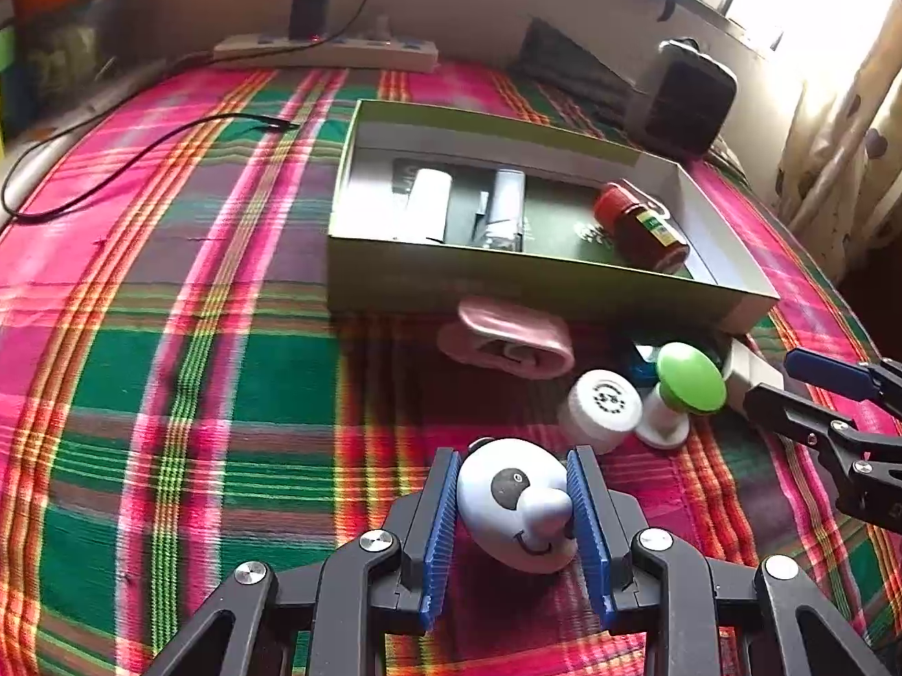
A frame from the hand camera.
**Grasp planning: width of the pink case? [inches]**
About 1.0 in across.

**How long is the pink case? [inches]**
Estimated 2.0 in.

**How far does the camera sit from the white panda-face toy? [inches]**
The white panda-face toy sits about 4.1 in away.

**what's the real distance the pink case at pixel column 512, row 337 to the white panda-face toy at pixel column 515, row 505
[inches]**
Best guess: 2.4 in.

